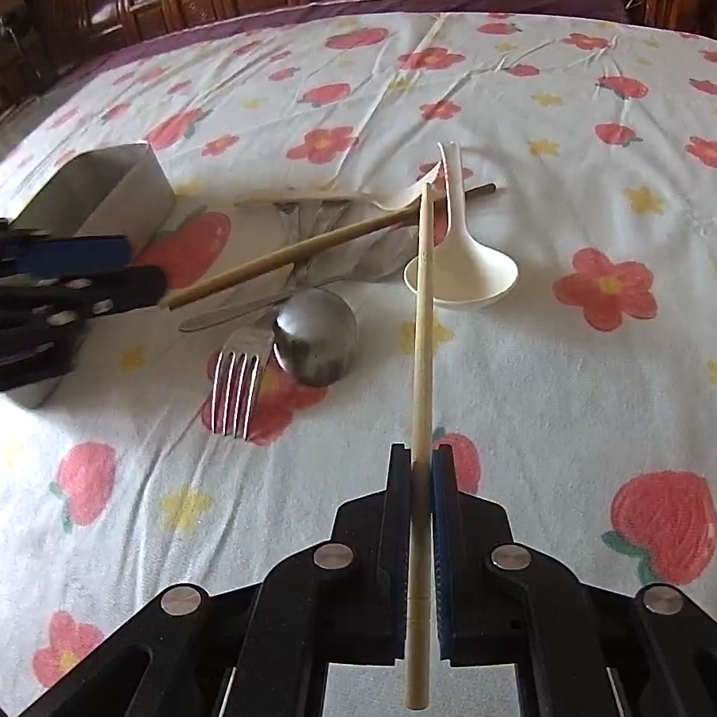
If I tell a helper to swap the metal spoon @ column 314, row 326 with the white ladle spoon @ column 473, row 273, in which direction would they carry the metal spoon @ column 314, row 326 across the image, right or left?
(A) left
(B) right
B
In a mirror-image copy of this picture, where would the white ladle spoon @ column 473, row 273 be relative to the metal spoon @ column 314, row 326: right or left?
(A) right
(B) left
B
